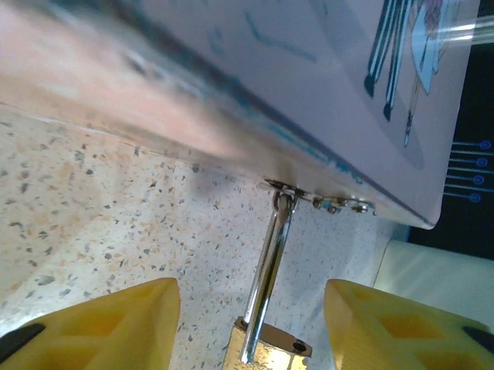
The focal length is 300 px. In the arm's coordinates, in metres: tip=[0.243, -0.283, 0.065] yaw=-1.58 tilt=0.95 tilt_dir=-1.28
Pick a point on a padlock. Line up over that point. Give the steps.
Padlock: pixel (266, 351)
Spot straight below the gripper: (149, 248)
Error right in the image ≈ 0.005 m
Error up in the image ≈ -0.023 m
Image right, in the arm's axes = (cos(yaw), sin(yaw)) = (cos(-1.58), sin(-1.58)) = (-0.009, -1.000)
Image up, in the arm's axes = (-sin(yaw), cos(yaw)) = (1.000, -0.009)
Move = error right * image right + error up * image up = 0.005 * (-0.009, -1.000) + (-0.023) * (1.000, -0.009) = (-0.023, -0.005) m
New position = tip + move = (0.243, -0.283) + (-0.023, -0.005) = (0.220, -0.288) m
Length of the move = sqrt((-0.023)^2 + (-0.005)^2) = 0.024 m
Lined up already (within 0.02 m)? 0.024 >= 0.02, so no
